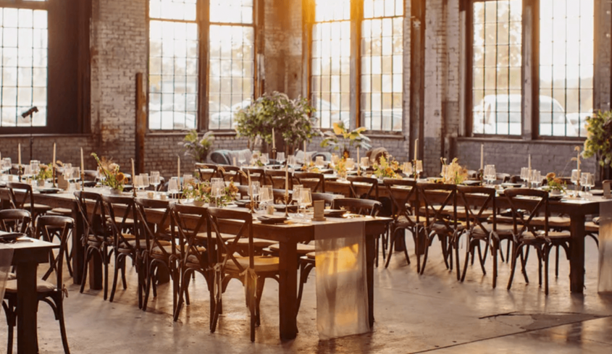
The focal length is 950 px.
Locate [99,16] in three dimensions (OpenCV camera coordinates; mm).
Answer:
(-3596, -2801, 16443)

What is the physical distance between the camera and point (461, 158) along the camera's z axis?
638 inches

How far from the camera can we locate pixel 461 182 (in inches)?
393

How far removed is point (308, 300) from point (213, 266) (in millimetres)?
1419

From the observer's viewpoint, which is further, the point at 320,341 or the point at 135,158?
the point at 135,158

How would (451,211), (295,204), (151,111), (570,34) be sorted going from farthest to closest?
(151,111), (570,34), (451,211), (295,204)

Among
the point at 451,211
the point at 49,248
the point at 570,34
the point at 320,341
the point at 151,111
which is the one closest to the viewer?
the point at 49,248

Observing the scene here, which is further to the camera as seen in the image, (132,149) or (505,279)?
(132,149)

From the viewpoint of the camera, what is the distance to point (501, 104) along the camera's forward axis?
51.9 ft

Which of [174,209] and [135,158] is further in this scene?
[135,158]

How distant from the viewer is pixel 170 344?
6519mm

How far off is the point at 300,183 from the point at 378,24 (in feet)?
24.2

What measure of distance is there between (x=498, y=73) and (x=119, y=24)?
21.8 ft

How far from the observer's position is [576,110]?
14.8 m

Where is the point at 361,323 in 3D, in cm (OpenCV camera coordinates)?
(41, 107, 699)

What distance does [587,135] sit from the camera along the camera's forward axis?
13844 mm

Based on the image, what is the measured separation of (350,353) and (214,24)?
41.6 feet

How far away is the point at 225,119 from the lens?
18.5m

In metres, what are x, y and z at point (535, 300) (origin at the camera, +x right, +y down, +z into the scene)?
(1.97, 1.06, 8.19)

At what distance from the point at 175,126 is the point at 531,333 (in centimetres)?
1184

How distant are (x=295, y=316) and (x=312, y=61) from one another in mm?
12228

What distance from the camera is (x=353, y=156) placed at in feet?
54.6

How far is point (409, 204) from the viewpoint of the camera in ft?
36.4
